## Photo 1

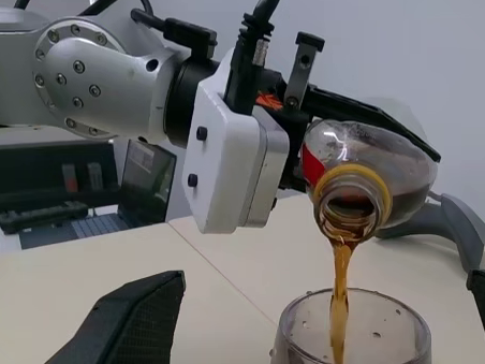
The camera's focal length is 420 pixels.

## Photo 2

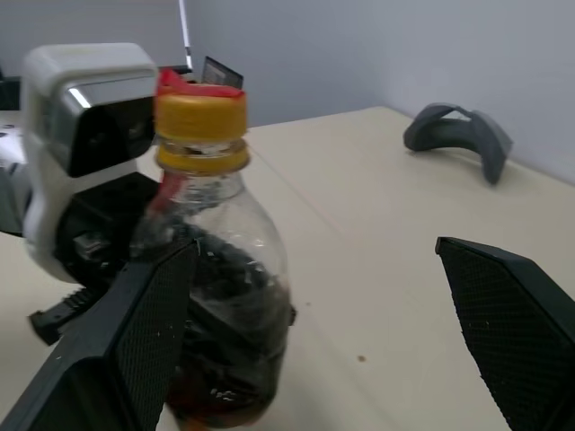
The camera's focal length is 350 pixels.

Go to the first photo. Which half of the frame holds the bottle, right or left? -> Right.
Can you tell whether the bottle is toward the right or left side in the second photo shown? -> Left.
